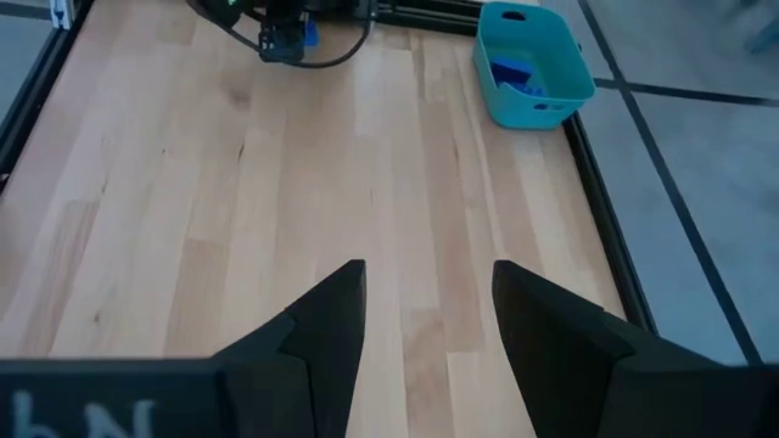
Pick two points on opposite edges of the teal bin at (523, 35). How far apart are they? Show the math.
Physical size ≈ 16.2 cm
Edge pixels: (476, 65), (586, 65)
Size in the image = 586 − 476 = 110 px
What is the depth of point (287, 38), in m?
0.508
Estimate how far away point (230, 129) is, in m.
0.511
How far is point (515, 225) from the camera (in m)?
0.528
